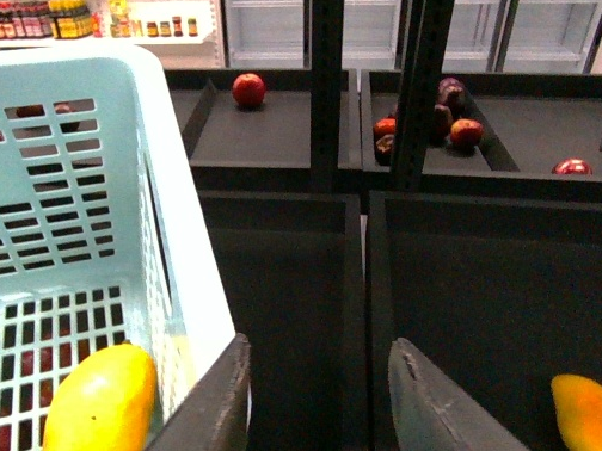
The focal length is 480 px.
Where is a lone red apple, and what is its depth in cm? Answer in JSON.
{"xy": [246, 88], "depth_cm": 143.2}
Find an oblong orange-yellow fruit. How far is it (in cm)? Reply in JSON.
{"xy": [596, 426], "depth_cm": 48.3}
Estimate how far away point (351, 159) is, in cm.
105.4
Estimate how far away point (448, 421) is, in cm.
7.3
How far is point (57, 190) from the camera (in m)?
0.348
